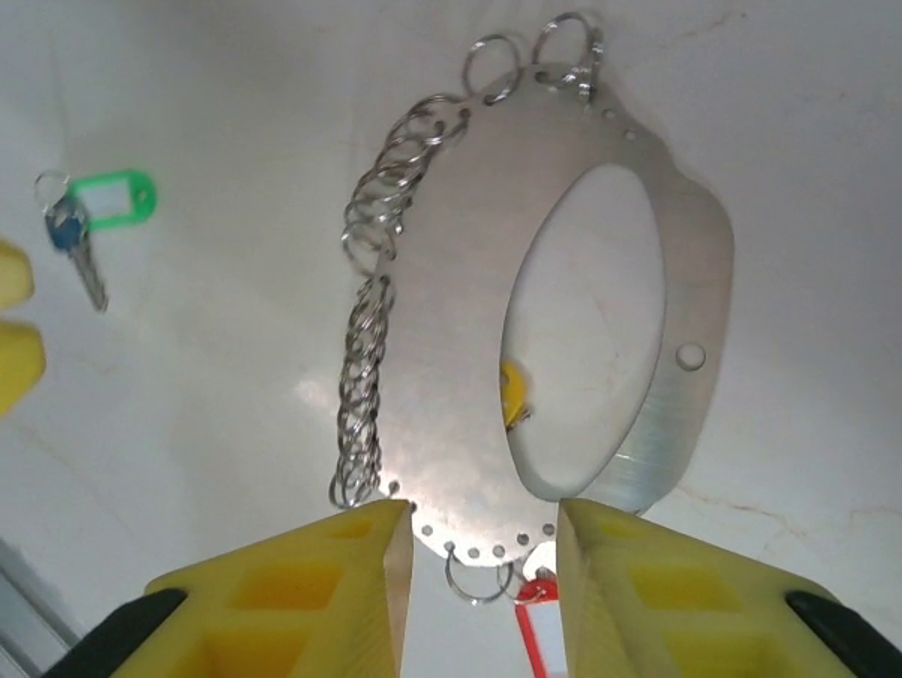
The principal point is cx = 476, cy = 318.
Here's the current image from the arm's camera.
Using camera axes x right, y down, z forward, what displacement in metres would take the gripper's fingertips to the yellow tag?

(0.011, -0.008, 0.113)

